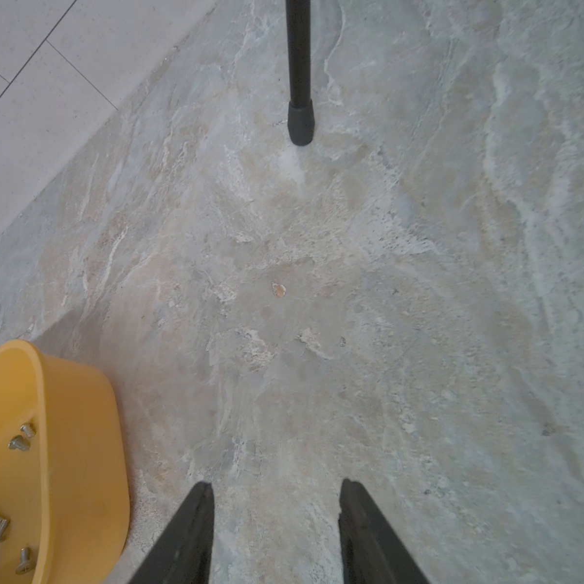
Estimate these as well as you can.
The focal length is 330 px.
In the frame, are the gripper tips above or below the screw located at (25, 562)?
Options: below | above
above
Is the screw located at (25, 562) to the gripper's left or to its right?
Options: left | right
left
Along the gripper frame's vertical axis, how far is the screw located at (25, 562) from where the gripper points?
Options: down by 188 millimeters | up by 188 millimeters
down by 188 millimeters
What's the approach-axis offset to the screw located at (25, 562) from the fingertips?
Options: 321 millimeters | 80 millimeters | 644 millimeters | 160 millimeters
80 millimeters
